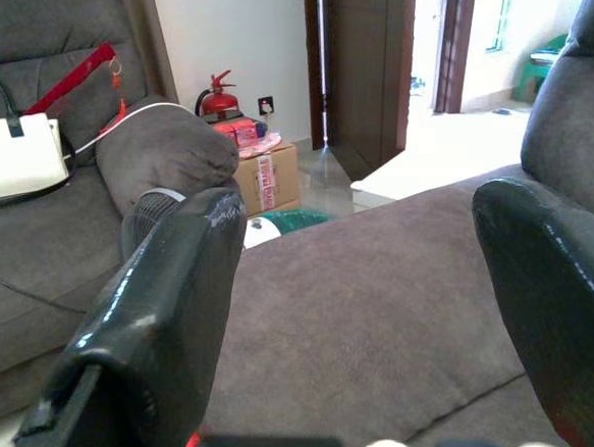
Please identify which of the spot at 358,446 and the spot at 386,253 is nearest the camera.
spot at 358,446
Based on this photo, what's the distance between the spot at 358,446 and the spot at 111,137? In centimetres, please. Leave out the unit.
100.0
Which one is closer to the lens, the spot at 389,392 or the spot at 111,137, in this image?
spot at 389,392
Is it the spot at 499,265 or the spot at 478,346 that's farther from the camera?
spot at 478,346
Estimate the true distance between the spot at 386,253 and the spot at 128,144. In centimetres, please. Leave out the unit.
72.4
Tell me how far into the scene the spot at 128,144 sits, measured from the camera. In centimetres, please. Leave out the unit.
96.7
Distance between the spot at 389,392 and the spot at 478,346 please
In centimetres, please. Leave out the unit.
12.8
